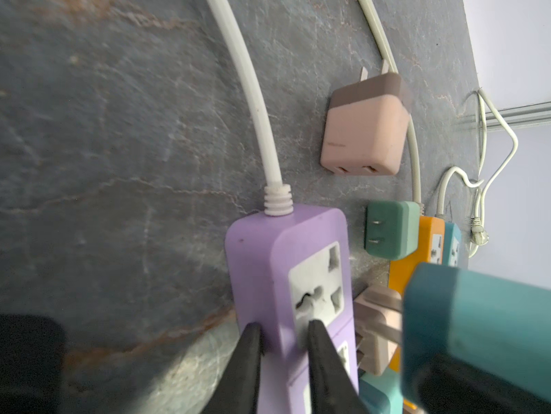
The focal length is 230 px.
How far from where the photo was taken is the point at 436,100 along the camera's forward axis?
291 mm

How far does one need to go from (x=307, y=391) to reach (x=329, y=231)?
0.06m

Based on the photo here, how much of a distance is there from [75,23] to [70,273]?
0.222 ft

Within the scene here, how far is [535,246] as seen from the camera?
1.617 ft

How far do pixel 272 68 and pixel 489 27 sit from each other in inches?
20.41

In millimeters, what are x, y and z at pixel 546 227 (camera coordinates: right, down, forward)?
(583, 41, 491)

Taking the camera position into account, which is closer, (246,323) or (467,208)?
(246,323)

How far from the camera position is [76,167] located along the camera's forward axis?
0.07 meters

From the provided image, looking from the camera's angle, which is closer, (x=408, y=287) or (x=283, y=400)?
(x=408, y=287)

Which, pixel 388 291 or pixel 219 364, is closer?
pixel 219 364

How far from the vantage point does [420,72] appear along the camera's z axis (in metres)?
0.25

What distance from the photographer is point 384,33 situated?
0.17 metres

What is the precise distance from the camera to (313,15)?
5.16 inches

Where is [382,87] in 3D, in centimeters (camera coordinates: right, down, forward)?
(5.5, -5.7, 11.7)

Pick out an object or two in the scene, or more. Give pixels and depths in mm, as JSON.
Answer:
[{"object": "teal charger plug", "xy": [498, 323], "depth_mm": 57}]

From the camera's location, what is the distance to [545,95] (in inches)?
20.09

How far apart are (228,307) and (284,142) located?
0.265 feet

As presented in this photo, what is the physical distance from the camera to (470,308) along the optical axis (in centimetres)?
6.2
